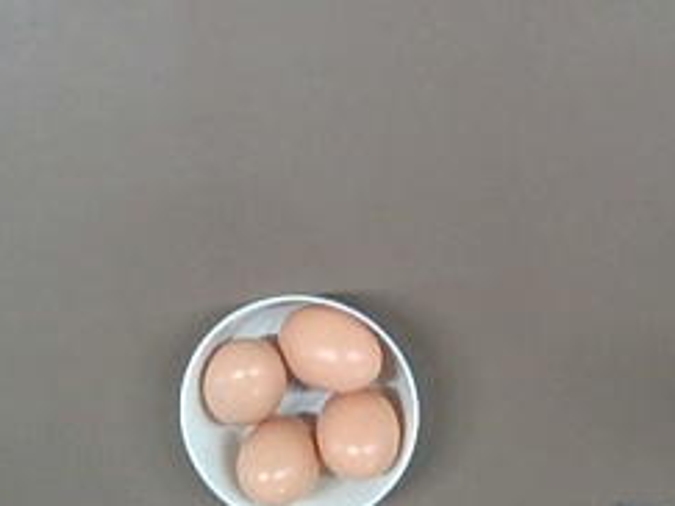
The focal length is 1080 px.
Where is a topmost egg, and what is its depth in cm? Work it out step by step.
Location: (329, 343)
Endpoints: (281, 348), (381, 348)
Size in pixels = 381 - 281 = 100 px
Real size ≈ 4.9 cm
Distance = focal length × real size / size in pixels = 1080 × 4.9 / 100 = 52.9 cm
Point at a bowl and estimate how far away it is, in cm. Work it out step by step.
Location: (212, 440)
Endpoints: (181, 412), (418, 412)
Size in pixels = 418 - 181 = 237 px
Real size ≈ 11.8 cm
Distance = focal length × real size / size in pixels = 1080 × 11.8 / 237 = 53.8 cm
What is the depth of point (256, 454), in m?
0.524
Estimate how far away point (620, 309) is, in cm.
55.9
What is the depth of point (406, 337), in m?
0.565
